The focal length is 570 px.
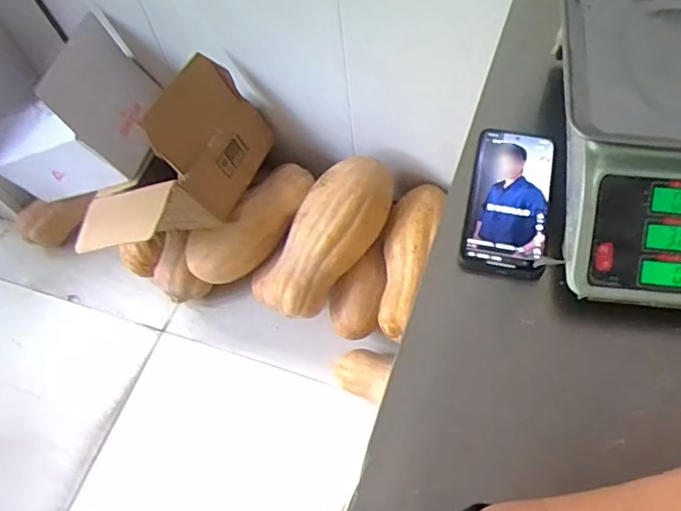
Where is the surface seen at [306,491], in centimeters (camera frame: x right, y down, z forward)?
(-8.8, 61.3, 150.2)

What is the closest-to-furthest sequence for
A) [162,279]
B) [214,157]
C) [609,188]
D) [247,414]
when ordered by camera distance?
[609,188] → [214,157] → [162,279] → [247,414]

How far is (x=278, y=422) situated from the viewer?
4.959 ft

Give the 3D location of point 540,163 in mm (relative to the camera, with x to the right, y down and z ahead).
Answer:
(201, -92, 566)

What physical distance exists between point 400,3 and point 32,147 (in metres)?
0.799

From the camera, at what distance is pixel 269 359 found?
4.411 feet

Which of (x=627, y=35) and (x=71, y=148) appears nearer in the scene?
(x=627, y=35)

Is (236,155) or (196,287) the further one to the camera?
(196,287)

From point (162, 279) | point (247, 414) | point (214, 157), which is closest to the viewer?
point (214, 157)

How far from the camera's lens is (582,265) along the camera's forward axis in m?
0.471

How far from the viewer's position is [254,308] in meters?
1.343

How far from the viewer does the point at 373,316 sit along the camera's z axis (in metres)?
1.243

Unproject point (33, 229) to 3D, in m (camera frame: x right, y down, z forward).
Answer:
(-0.725, -0.062, 1.430)

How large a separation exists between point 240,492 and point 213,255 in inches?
24.34

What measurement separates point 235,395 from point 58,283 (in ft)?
1.647

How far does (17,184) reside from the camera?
138.5cm

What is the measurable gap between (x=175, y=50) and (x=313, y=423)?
3.170 ft

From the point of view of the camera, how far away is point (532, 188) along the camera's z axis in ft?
1.811

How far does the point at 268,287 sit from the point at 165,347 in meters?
0.341

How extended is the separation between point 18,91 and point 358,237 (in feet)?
2.820

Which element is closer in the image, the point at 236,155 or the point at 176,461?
the point at 236,155

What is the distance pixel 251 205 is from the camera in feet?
4.033

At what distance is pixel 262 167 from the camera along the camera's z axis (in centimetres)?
126.1
